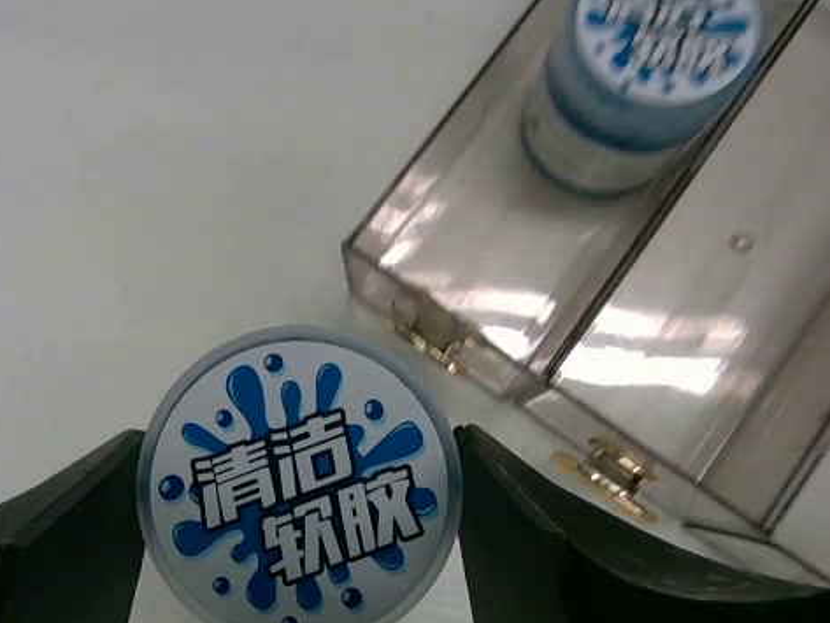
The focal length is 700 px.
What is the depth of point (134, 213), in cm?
30.5
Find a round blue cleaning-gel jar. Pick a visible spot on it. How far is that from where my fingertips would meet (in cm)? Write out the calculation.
Where the fingertips would meet: pixel (303, 442), depth ≈ 14.9 cm
Round blue cleaning-gel jar: pixel (658, 44), depth ≈ 22.2 cm
Ahead = object depth − fingertip depth = 22.2 − 14.9 = 7.3 cm
Right of the fingertips ≈ 11.2 cm
Down from the fingertips ≈ -11.9 cm
Straight-line distance = √(ahead² + right² + down²) = √(7.3² + 11.2² + (-11.9)²) = 17.9 cm
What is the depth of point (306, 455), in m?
0.129
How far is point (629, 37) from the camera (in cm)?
22.3
